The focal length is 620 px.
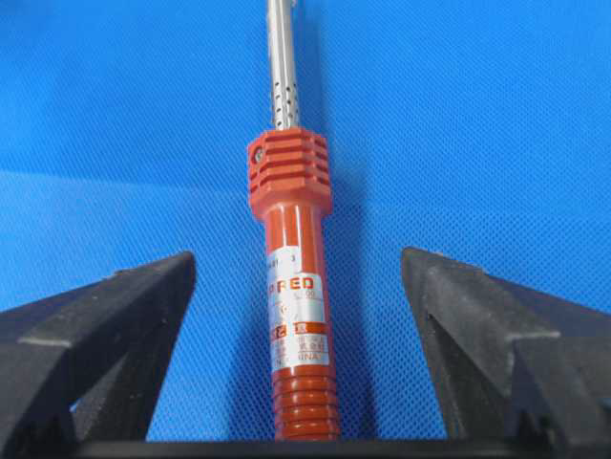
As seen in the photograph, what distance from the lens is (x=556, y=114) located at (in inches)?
8.01

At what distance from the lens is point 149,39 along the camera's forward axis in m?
0.235

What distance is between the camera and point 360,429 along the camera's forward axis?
164 millimetres

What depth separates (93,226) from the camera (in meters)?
0.201

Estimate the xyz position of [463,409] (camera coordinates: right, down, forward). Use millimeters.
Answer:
(33, 35, 127)

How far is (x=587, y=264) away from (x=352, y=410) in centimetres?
8.1

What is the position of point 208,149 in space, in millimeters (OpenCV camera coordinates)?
(-31, -30, 210)

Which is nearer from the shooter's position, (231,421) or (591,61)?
(231,421)

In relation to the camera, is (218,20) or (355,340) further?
(218,20)

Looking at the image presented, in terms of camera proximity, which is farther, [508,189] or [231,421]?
[508,189]

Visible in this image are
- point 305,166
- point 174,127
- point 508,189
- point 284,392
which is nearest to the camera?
point 284,392

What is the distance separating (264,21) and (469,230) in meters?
0.111

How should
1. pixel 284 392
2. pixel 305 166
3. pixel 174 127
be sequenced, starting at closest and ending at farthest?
1. pixel 284 392
2. pixel 305 166
3. pixel 174 127

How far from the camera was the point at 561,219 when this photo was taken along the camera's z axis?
0.618 feet

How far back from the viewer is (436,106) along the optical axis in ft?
0.682

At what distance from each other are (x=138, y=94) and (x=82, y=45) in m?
0.036

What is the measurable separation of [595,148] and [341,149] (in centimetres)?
8.1

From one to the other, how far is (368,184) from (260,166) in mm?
40

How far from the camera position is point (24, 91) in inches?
9.08

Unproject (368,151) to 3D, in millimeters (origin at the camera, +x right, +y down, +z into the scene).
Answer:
(22, -28, 203)

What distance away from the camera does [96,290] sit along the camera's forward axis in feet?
0.363

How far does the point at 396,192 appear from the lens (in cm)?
19.5

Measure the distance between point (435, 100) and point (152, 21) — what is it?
0.113 m
